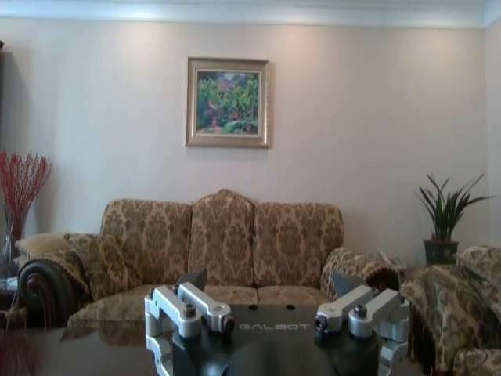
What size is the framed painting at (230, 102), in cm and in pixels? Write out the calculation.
Actual span ≈ 77.2 cm
Opposite edges: (188, 101), (268, 103)
Span in the image = √((268 − 188)² + (103 − 101)²) = 80 px
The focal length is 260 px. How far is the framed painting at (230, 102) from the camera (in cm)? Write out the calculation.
Depth = focal length × actual span ÷ span in the image = 260 × 77.2 ÷ 80 = 250.9 cm
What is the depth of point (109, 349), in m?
0.918
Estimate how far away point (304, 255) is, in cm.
203.1
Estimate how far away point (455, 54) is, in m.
2.523
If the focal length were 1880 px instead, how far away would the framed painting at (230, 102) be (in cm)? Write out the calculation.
Depth = focal length × actual span ÷ span in the image = 1880 × 77.2 ÷ 80 = 1814.2 cm
